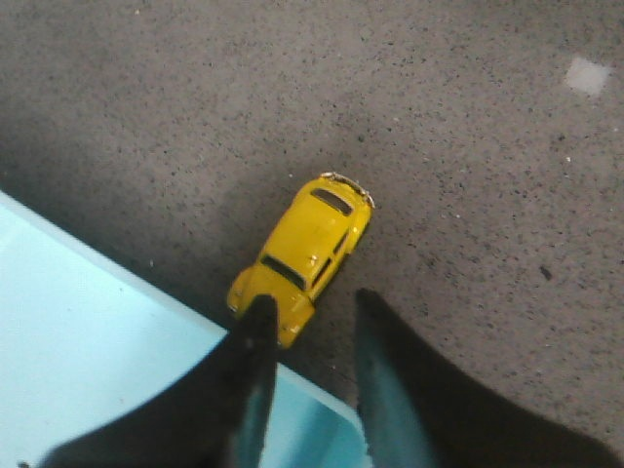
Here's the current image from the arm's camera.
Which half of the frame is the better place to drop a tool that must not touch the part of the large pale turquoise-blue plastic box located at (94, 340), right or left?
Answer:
right
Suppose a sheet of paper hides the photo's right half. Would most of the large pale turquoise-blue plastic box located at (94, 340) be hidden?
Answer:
no
